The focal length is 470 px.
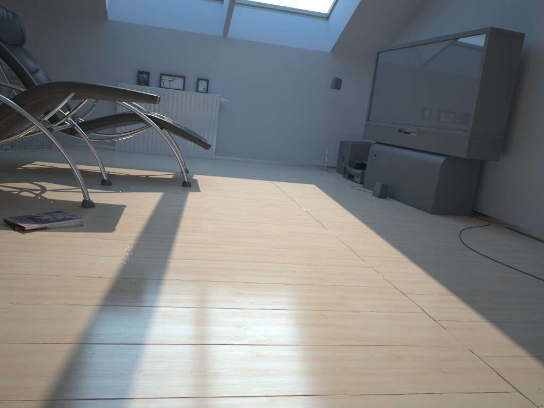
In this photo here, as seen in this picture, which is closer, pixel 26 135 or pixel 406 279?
pixel 406 279

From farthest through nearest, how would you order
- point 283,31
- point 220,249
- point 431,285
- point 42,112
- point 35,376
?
1. point 283,31
2. point 42,112
3. point 220,249
4. point 431,285
5. point 35,376

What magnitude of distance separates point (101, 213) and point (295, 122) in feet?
12.8

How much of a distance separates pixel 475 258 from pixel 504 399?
1503mm

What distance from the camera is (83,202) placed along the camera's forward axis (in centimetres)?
276

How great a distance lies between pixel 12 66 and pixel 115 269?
2423mm

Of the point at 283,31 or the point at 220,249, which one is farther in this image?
the point at 283,31

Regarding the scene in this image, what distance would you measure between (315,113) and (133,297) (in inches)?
194

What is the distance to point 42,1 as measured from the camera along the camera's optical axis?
5194mm

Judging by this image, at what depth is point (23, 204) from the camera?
2.66m

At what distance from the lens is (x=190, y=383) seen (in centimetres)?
115

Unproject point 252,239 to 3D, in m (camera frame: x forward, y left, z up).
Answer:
(2.50, 0.10, -0.19)

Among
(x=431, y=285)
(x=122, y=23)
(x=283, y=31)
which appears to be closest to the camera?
(x=431, y=285)

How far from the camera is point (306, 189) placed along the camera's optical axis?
4377 mm

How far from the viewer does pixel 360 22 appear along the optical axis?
18.0 ft

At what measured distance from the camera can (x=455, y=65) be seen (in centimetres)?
375

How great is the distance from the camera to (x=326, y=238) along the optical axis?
2.70 metres

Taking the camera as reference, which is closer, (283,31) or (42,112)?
(42,112)

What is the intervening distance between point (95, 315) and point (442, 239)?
2.27 m

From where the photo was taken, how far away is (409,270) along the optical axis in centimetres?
228

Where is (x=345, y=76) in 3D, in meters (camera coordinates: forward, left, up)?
(6.16, -0.96, 1.66)

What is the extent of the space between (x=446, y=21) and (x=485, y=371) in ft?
13.7

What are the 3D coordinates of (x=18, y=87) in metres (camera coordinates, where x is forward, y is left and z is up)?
(3.26, 1.75, 0.81)
